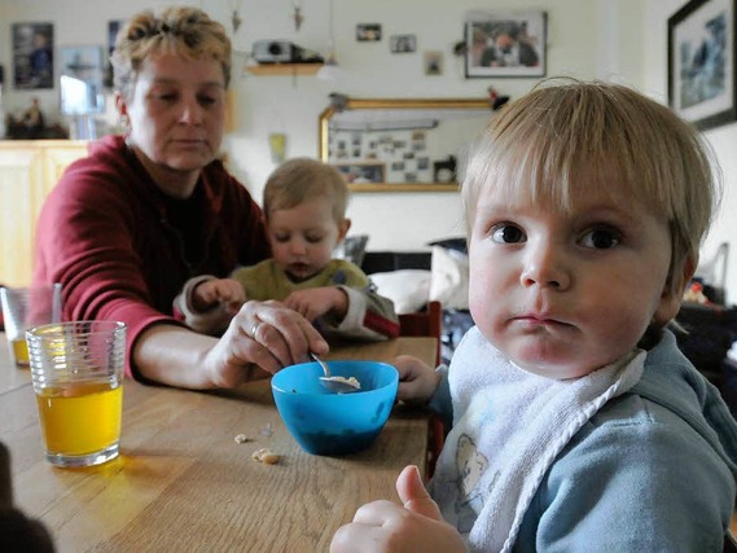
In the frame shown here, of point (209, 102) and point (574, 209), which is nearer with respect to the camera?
point (574, 209)

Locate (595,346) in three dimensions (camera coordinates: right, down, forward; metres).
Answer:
(0.21, 0.06, 0.64)

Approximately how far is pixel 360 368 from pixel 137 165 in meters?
0.96

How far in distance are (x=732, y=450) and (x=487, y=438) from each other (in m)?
0.26

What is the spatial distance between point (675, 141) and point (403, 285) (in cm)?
348

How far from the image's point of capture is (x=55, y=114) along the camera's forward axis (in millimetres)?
5646

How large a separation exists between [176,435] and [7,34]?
6006 millimetres

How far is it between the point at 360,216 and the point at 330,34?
1415mm

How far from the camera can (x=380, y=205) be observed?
530cm

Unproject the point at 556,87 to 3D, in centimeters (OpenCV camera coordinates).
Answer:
(21, -21, 75)

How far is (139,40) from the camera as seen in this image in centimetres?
155

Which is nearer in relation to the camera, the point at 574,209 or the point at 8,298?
the point at 574,209

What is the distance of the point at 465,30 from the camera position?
5194mm

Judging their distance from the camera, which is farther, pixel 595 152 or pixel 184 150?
pixel 184 150

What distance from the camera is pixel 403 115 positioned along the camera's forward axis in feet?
17.0

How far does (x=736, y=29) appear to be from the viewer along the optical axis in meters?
3.06

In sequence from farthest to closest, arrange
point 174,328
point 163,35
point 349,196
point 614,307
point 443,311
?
point 443,311 → point 349,196 → point 163,35 → point 174,328 → point 614,307

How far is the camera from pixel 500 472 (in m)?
0.70

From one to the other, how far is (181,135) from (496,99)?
12.8ft

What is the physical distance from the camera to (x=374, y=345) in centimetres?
136

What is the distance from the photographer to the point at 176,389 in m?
1.05

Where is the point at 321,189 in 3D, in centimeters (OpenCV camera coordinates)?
(-12, -22, 173)

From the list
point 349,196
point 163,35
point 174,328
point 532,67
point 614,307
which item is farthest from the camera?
point 532,67
